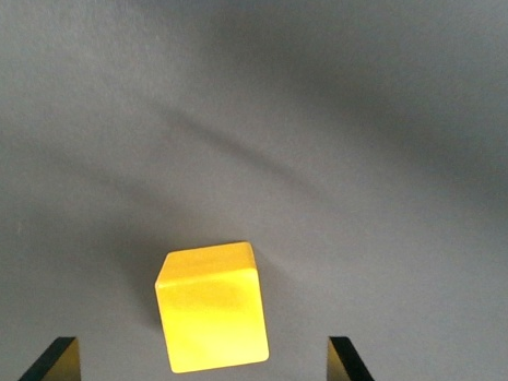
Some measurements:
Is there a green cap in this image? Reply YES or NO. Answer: NO
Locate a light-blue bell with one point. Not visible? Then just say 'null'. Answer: null
What's the z-distance of the yellow block from the camera? Don't use digits. Not visible? Then just say 'null'. Answer: eight inches
